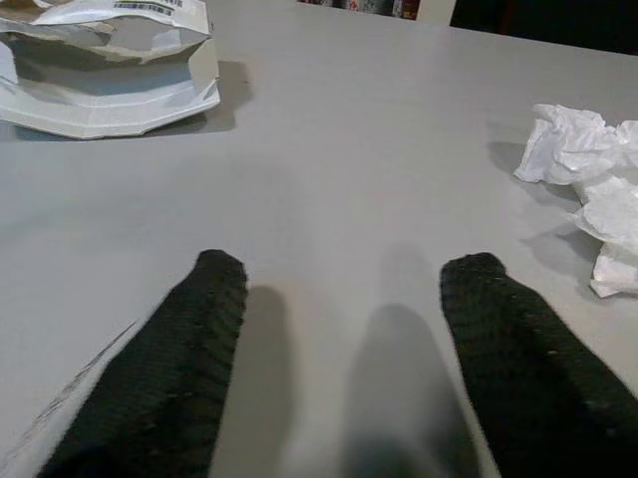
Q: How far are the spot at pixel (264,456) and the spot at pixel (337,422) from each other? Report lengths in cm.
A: approx. 1.7 cm
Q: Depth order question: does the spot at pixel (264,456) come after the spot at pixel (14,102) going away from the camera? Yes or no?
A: no
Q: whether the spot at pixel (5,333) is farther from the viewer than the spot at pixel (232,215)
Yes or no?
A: no
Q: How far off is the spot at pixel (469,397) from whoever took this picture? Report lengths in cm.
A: approx. 8.7 cm
